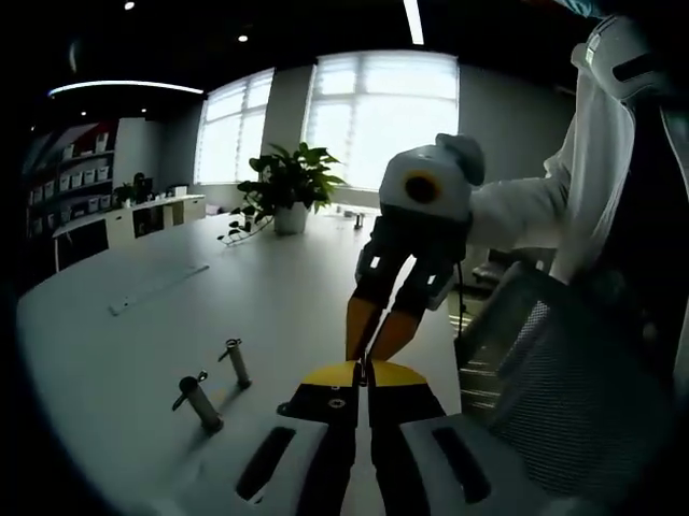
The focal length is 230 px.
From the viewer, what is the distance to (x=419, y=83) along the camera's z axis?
1.938 metres

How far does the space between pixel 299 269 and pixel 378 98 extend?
8.184ft

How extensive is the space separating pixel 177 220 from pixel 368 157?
9.067ft

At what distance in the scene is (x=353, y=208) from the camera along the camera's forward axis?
1863 mm

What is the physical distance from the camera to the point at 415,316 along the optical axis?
151mm

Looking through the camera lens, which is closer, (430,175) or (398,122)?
(430,175)

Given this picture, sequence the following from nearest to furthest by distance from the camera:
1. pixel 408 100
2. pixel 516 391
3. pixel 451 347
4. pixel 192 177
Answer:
pixel 516 391 → pixel 451 347 → pixel 408 100 → pixel 192 177

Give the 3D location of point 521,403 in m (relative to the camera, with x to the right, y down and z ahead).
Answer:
(0.197, 0.171, 0.183)

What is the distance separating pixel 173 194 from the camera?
2.623 m

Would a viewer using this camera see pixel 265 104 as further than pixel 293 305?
Yes

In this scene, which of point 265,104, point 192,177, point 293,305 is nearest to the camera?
point 293,305

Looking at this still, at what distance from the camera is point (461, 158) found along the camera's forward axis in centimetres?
15.5

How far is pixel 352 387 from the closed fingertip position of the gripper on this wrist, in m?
0.030

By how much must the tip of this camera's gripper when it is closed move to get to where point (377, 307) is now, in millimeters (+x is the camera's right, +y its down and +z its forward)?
(10, -26, 45)

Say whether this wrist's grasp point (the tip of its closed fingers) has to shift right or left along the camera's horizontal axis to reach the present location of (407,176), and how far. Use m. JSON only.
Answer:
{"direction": "right", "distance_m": 0.032}

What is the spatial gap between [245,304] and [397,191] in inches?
13.15

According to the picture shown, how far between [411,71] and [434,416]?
9.784 ft

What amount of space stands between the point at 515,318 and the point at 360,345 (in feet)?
0.781

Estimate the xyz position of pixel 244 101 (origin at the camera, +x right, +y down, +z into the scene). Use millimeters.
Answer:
(-1779, -2510, 2568)

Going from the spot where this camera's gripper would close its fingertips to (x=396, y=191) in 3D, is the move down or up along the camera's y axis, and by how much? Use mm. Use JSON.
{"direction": "up", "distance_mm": 113}

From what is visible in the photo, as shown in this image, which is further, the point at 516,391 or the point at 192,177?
the point at 192,177

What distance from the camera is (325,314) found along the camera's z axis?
38.1cm

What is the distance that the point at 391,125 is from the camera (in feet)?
7.187

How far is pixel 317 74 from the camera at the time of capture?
2172 mm

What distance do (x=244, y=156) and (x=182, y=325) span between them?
336.5cm

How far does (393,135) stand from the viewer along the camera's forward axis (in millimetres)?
2225

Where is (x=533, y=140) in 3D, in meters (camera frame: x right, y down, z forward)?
(1.931, -1.355, 1.700)
